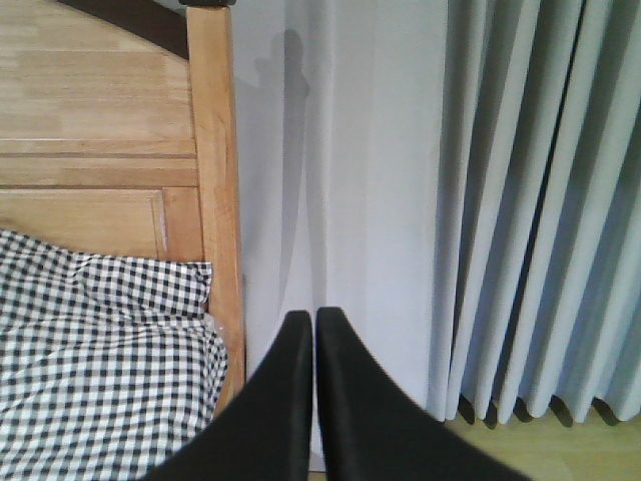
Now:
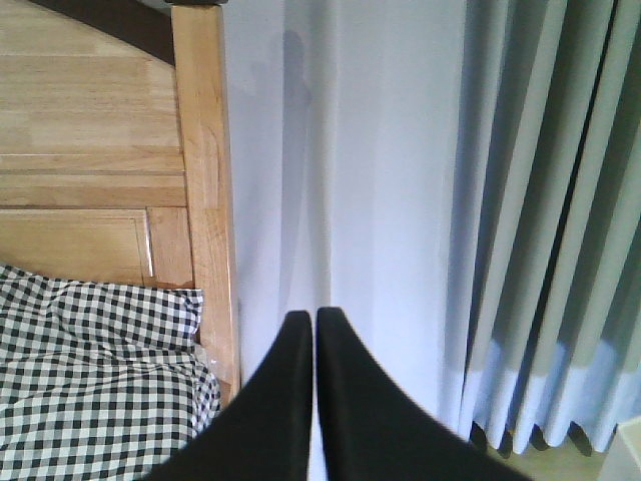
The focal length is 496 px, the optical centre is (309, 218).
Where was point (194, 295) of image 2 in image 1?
[204, 267]
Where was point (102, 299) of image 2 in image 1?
[122, 270]
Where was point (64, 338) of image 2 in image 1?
[88, 303]
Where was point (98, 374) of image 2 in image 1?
[120, 333]
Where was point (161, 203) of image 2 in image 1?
[175, 184]
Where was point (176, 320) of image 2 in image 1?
[188, 289]
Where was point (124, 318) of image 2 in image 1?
[141, 287]
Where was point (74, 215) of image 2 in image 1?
[97, 195]
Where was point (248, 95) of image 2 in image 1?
[253, 88]
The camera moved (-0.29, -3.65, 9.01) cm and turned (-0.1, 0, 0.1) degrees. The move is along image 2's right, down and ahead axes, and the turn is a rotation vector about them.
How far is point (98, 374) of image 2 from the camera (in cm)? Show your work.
In image 1: (120, 333)
Lens distortion: small
Corrected for the turn = (120, 333) rotated by (0.1, 0, -0.1) degrees = (120, 332)
Parallax in y = 332 - 374 = -42 px
Pixels from centre = 332 - 218 = 114 px
Depth = (focal length × move down - pixels from centre × move ahead) / parallax = (496 × (-3.65) - 114 × 9.01) / (-42) = (-1810.4 - 1027.14) / (-42) = -2837.54 / (-42) = 67.6 cm
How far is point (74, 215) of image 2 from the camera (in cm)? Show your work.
In image 1: (97, 195)
Lens distortion: small
Corrected for the turn = (97, 195) rotated by (0.1, 0, -0.1) degrees = (97, 195)
Parallax in x = 97 - 74 = 23 px
Pixels from centre = 97 - 309 = -212 px
Depth = (focal length × move right - pixels from centre × move ahead) / parallax = (496 × (-0.29) - (-212) × 9.01) / 23 = (-143.84 - (-1910.12)) / 23 = 1766.28 / 23 = 76.8 cm
